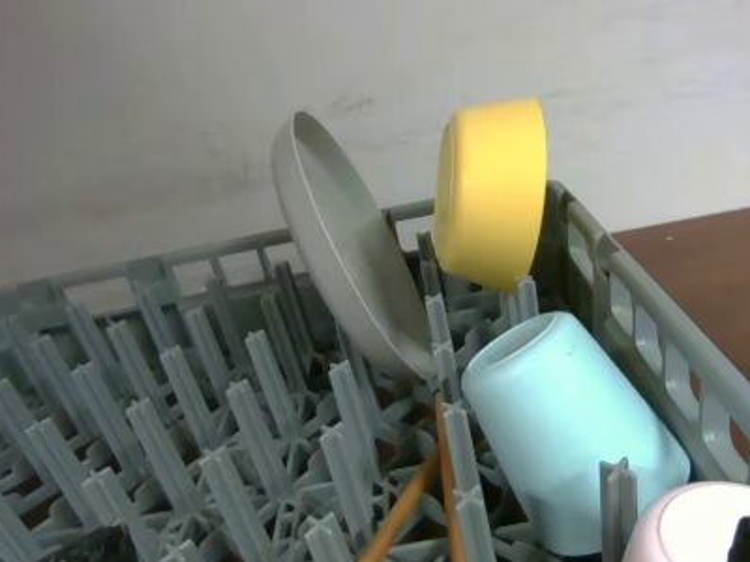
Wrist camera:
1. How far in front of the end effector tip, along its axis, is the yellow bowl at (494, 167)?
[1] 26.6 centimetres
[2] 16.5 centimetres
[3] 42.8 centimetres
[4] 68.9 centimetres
[1]
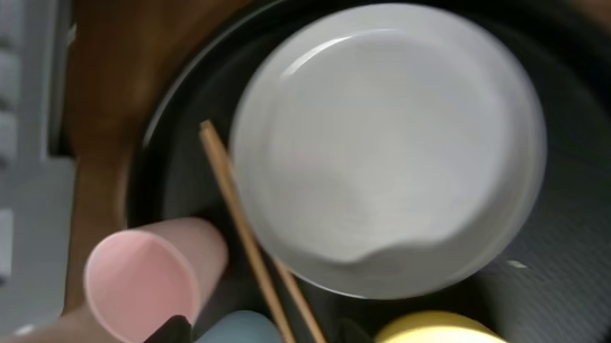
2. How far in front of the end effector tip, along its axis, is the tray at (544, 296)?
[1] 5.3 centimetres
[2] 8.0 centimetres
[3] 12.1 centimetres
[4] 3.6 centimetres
[3]
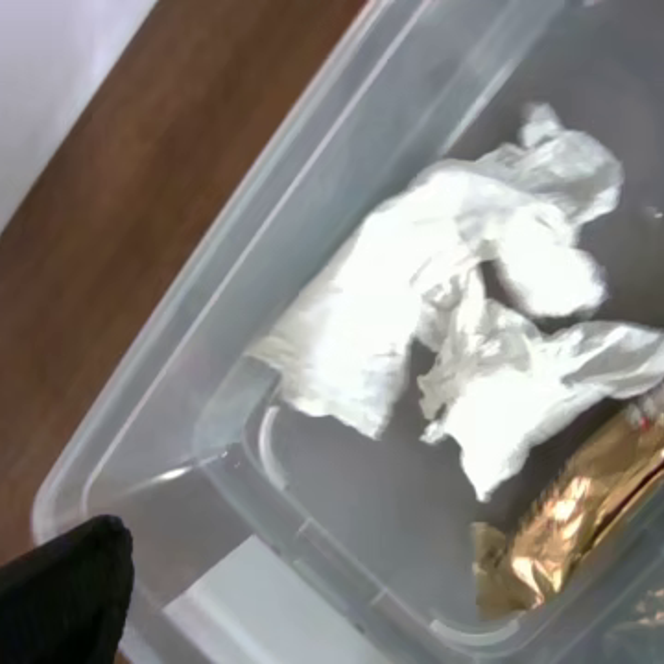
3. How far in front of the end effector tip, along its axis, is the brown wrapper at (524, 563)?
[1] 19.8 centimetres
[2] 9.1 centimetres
[2]
